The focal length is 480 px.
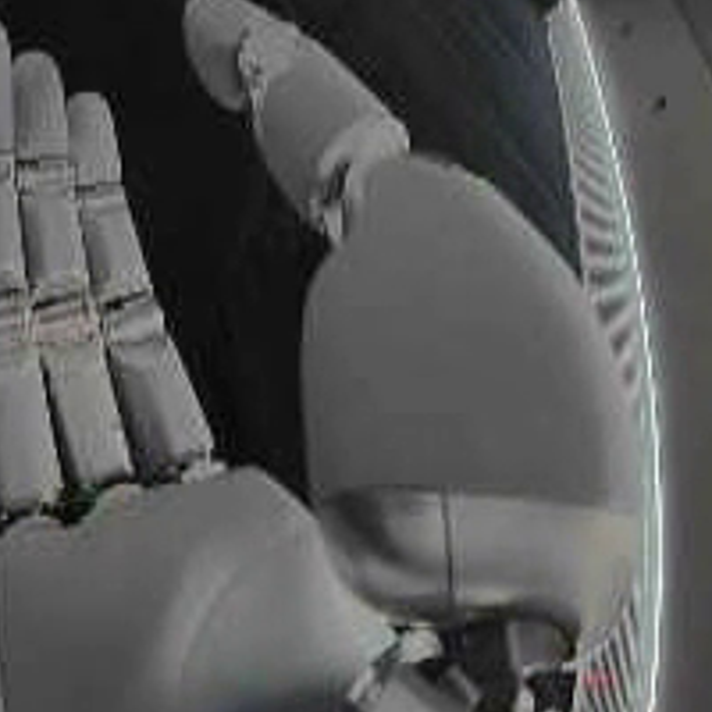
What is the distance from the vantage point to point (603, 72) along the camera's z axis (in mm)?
2372

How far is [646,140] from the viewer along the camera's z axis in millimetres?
2084

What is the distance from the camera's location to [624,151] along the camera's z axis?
2171 mm

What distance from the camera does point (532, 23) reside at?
2.423 m
